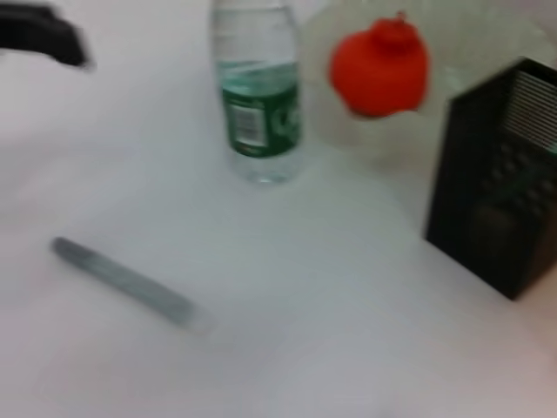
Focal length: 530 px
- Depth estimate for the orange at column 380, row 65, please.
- Maybe 43.7 cm.
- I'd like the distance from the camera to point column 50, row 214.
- Estimated at 39.8 cm.
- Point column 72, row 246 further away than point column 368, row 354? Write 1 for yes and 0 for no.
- 1
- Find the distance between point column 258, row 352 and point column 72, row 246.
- About 14.9 cm.
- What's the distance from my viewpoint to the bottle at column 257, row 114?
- Its depth is about 36.4 cm.
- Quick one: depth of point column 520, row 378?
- I'd estimate 28.8 cm.
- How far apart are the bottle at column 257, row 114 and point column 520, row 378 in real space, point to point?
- Straight line: 22.8 cm.
